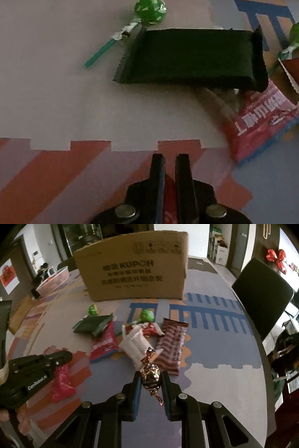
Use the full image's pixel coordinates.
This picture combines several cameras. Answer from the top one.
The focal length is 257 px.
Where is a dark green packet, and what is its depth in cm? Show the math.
Location: (194, 61)
Endpoints: (123, 54), (264, 60)
Apparent size = sqrt((264 - 123)^2 + (60 - 54)^2) = 141 px
Actual size ≈ 8.8 cm
Depth = focal length * actual size / apparent size = 257 * 8.8 / 141 = 16.0 cm
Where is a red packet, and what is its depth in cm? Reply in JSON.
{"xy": [260, 124], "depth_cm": 14.8}
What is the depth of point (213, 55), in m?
0.153
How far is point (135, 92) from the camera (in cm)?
16.5
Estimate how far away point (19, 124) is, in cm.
14.3
